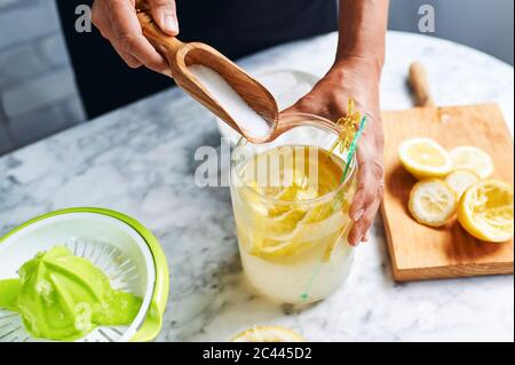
lens-to-lemonade in pitcher distance (inches) = 30.6
the wooden scoop distance to camera (inches) = 31.2
depth at the surface at <292, 258> (inches) = 32.0
the lemonade in pitcher @ <293, 212> ↔ the wooden scoop @ <216, 64> distance (inches) = 5.6
straight-line distance the surface at <292, 258> to the surface at <288, 285> (inches) = 1.7
which nearer the surface at <102, 124> or the surface at <288, 285> = surface at <288, 285>
